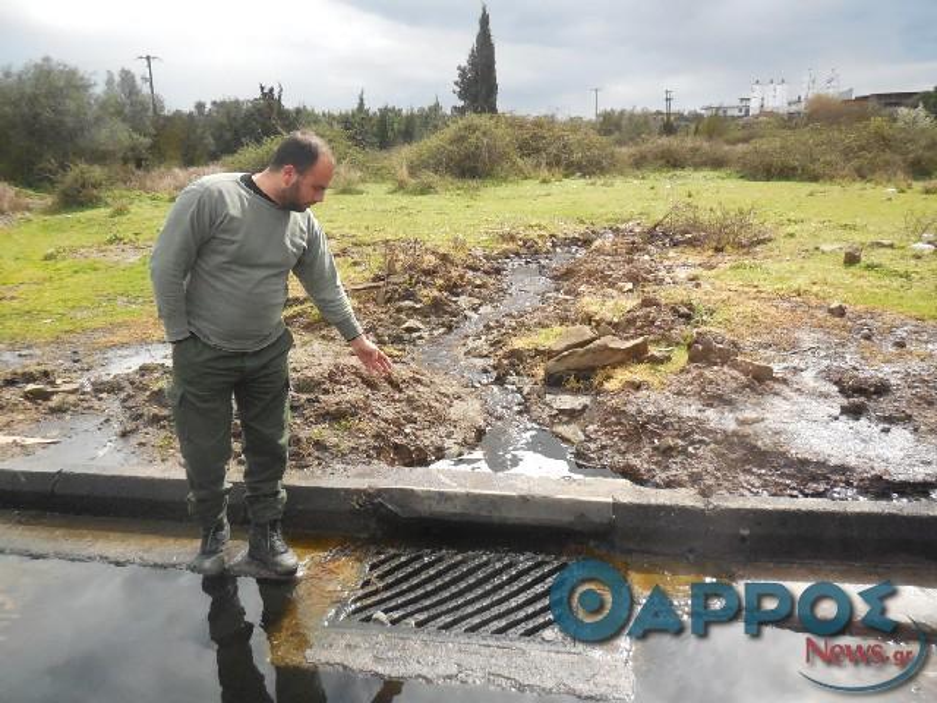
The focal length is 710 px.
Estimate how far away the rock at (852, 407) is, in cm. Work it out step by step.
Endpoints: (839, 408), (868, 408)
Real size ~ 19.8 cm
Size in pixels = 868 - 839 = 29 px
Distance = focal length * real size / size in pixels = 710 * 19.8 / 29 = 484.8 cm
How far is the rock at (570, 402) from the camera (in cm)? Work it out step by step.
Endpoints: (544, 401), (590, 403)
Real size ~ 34.4 cm
Size in pixels = sqrt((590 - 544)**2 + (403 - 401)**2) = 46 px
Distance = focal length * real size / size in pixels = 710 * 34.4 / 46 = 531.0 cm
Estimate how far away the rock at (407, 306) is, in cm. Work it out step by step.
Endpoints: (395, 306), (422, 304)
Real size ~ 30.2 cm
Size in pixels = sqrt((422 - 395)**2 + (306 - 304)**2) = 27 px
Distance = focal length * real size / size in pixels = 710 * 30.2 / 27 = 794.1 cm
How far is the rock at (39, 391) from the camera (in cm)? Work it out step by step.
Endpoints: (23, 391), (55, 392)
Real size ~ 25.6 cm
Size in pixels = sqrt((55 - 23)**2 + (392 - 391)**2) = 32 px
Distance = focal length * real size / size in pixels = 710 * 25.6 / 32 = 568.0 cm
